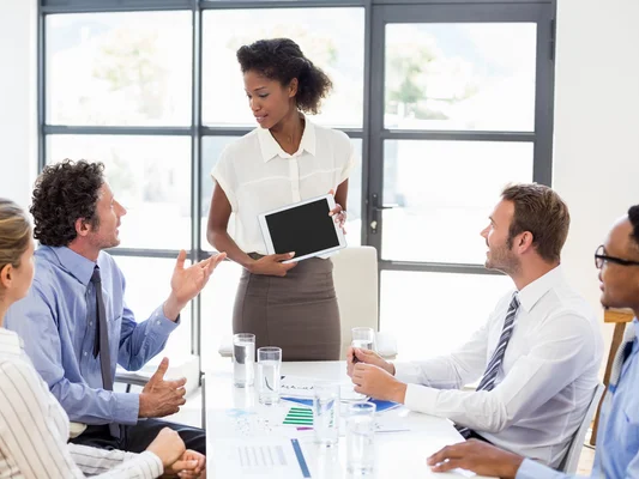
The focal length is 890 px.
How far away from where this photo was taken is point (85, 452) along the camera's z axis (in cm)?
222

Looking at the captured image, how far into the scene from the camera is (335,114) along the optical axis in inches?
210

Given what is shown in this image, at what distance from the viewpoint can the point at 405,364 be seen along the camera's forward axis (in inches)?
106

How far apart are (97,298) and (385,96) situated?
3045mm

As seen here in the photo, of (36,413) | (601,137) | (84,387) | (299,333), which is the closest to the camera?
(36,413)

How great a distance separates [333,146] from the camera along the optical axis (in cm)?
324

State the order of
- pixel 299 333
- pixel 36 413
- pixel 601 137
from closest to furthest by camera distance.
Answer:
pixel 36 413 < pixel 299 333 < pixel 601 137

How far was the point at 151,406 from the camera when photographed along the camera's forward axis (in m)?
2.48

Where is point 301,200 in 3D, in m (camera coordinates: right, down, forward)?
(-0.06, -0.14, 3.11)

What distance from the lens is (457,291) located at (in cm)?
531

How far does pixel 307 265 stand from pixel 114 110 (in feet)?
9.47

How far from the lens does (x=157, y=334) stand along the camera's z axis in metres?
2.84

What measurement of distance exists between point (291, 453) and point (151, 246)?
375 centimetres

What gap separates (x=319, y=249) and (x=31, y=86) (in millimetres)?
3101

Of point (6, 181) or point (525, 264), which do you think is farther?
point (6, 181)

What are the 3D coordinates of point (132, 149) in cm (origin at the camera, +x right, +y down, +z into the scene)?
(-117, -57, 556)

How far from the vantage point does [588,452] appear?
4509 mm

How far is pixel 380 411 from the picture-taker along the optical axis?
7.58ft

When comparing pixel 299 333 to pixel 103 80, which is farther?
pixel 103 80

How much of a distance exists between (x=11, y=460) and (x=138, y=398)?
798mm

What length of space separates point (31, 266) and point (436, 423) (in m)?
1.06

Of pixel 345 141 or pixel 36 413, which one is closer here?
pixel 36 413

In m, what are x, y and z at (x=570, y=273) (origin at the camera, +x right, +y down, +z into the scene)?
(1.39, 0.19, 4.91)
